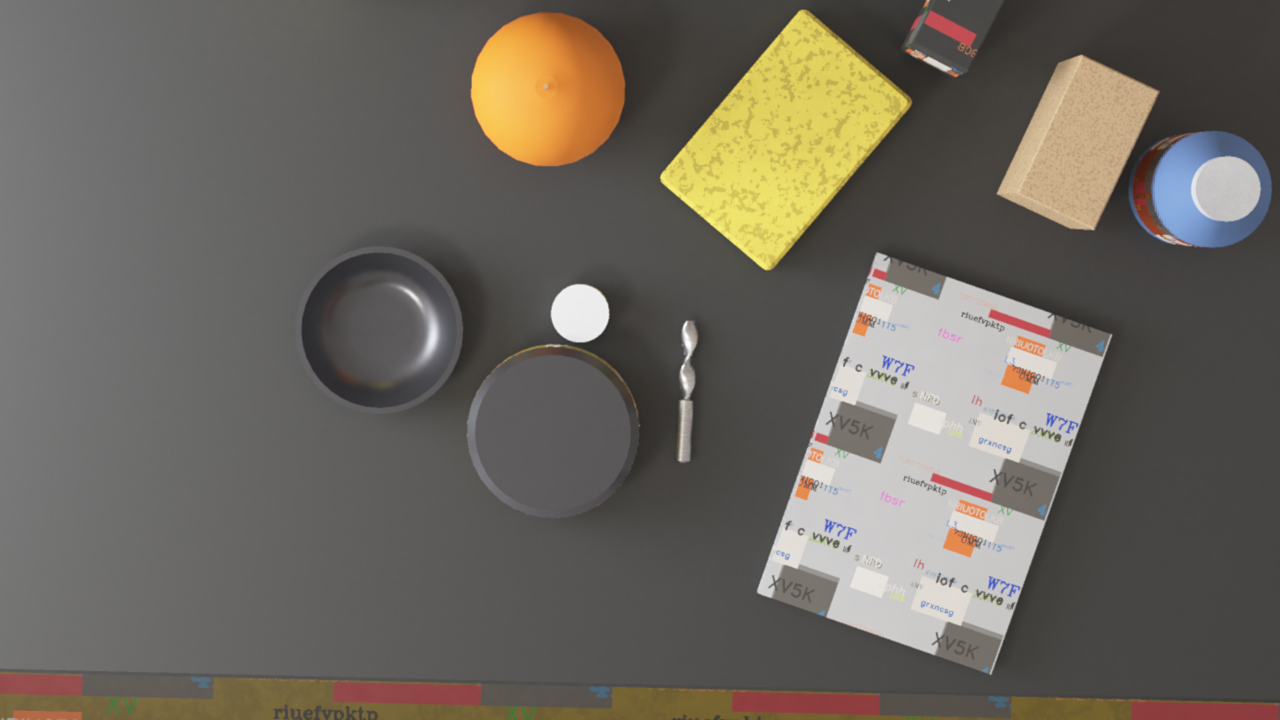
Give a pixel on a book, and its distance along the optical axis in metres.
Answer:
(934, 463), 1.789 metres

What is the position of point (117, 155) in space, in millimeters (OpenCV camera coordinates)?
(-262, -103, 1795)

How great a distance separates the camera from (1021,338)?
1786 millimetres

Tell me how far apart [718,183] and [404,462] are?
21.3 centimetres

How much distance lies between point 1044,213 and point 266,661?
45.0cm

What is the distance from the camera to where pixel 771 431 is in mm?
1800

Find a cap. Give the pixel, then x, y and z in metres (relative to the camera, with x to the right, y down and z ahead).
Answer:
[580,313], at (-0.030, -0.023, 1.777)

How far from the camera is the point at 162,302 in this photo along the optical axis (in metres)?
1.798

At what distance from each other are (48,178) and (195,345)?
0.366ft

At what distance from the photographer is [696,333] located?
5.883ft

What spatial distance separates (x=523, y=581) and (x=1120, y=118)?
38.1 centimetres

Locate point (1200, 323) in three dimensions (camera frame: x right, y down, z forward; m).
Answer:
(0.282, -0.018, 1.797)

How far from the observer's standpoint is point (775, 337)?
1.798 meters

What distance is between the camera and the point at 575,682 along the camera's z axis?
1.806 metres

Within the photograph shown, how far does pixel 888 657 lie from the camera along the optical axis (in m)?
1.805

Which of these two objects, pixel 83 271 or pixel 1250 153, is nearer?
pixel 1250 153

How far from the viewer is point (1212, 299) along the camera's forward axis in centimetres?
179.6
